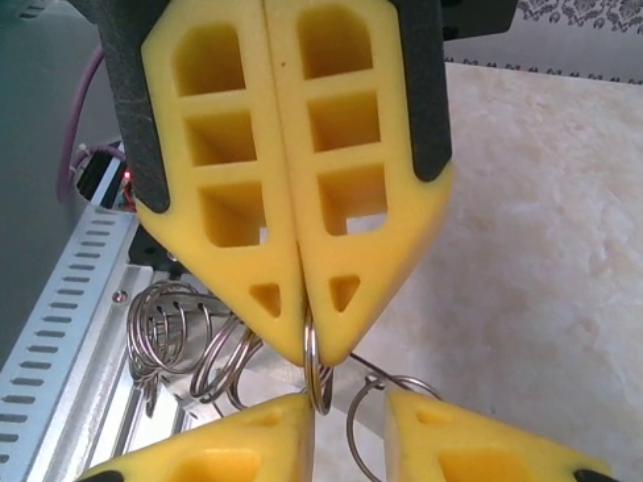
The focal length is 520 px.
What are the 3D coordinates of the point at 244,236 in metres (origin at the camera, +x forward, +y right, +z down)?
(0.095, -0.014, -0.001)

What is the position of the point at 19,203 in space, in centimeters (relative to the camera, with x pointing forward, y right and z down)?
(41.2, -23.5, -3.0)

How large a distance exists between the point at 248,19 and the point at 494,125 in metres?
0.505

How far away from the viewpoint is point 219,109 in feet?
0.262

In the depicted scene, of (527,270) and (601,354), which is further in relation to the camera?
(527,270)

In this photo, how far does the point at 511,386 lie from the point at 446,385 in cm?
4.5

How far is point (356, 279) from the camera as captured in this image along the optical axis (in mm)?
83

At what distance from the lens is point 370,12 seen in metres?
0.074

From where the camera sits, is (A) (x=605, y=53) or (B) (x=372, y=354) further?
(A) (x=605, y=53)

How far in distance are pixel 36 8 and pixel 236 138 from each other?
666mm

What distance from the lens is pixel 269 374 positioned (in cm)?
33.5

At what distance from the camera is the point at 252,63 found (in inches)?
3.07

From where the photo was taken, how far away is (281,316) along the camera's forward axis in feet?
0.278

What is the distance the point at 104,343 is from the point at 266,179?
30.0 cm

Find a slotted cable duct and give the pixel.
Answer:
(44, 347)

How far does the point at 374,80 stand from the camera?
7.6 cm

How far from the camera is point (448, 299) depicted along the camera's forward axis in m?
0.383

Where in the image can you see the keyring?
(316, 375)

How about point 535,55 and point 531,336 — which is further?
point 535,55
